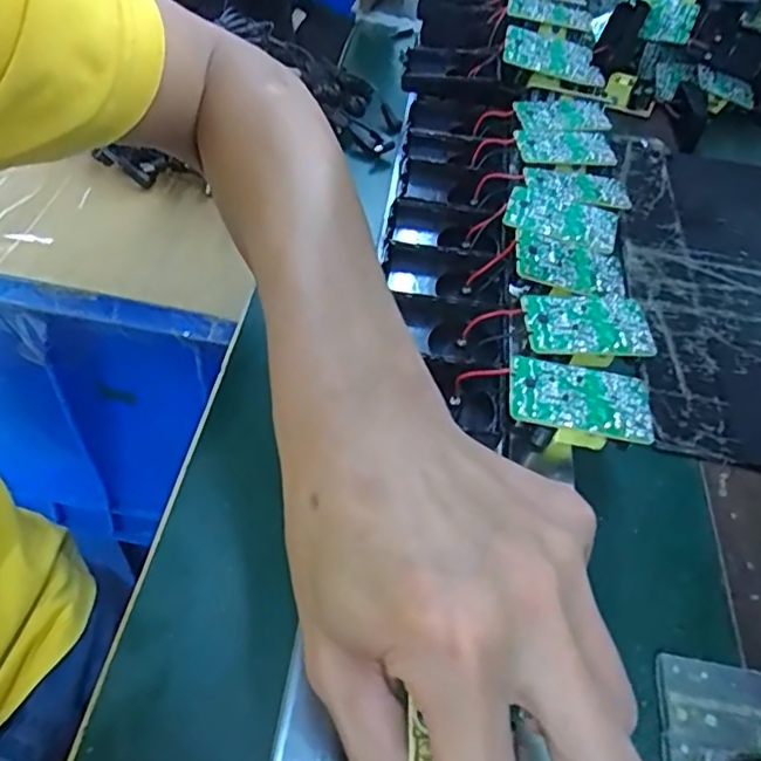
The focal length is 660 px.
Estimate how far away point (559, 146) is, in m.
0.441
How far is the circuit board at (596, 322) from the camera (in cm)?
33.4
